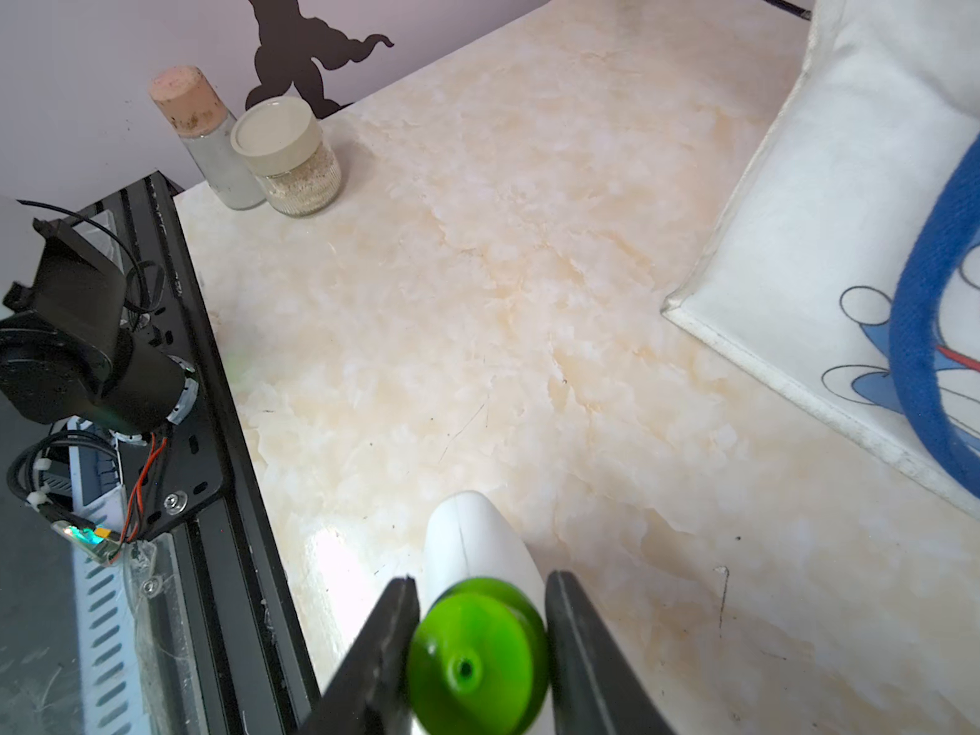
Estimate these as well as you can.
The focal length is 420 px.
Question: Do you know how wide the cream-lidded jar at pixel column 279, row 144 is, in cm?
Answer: 7 centimetres

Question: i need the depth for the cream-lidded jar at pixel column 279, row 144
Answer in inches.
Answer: 15 inches

